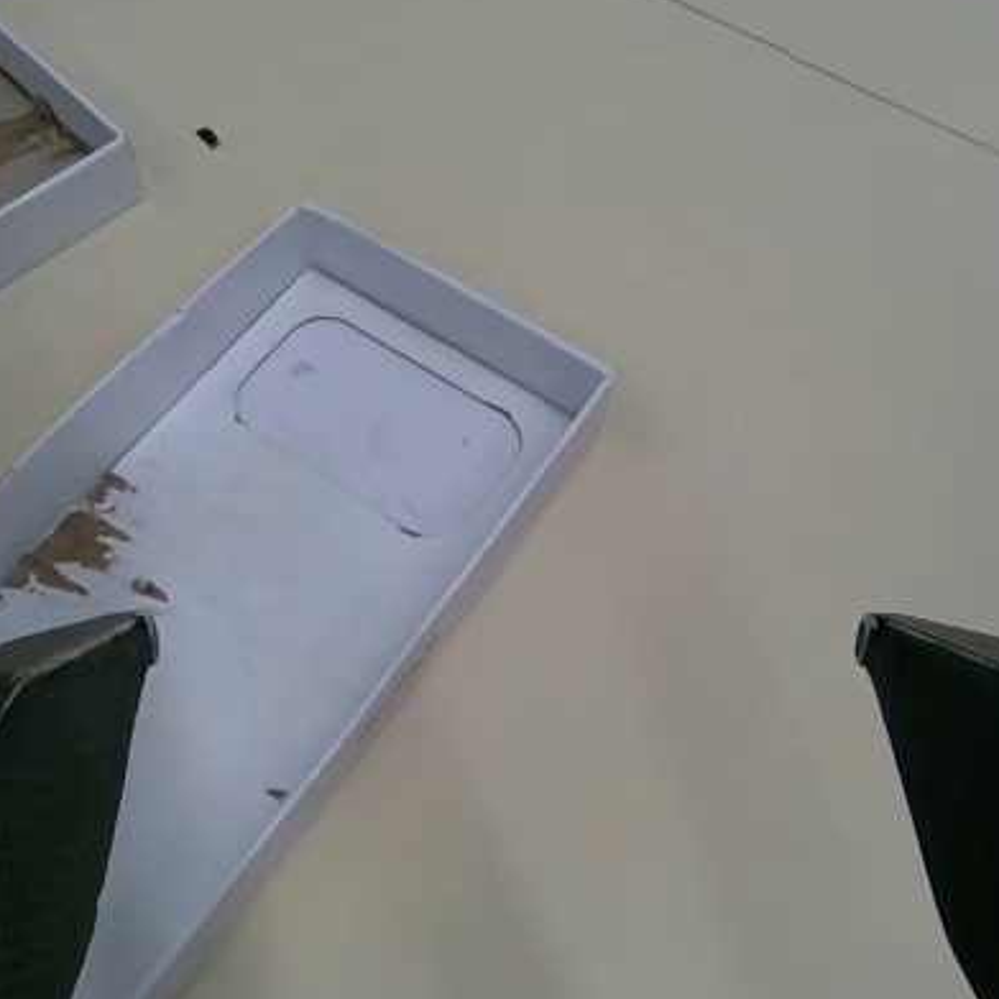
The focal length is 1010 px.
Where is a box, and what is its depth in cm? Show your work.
Pixel: (305, 471)
Edges: (31, 449), (366, 738)
Size in the image = √((366 - 31)² + (738 - 449)²) = 442 px
Physical size ≈ 10.4 cm
Depth = focal length · physical size / size in the image = 1010 · 10.4 / 442 = 23.8 cm
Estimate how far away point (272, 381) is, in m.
0.271
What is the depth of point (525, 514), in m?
0.243
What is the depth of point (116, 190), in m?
0.297
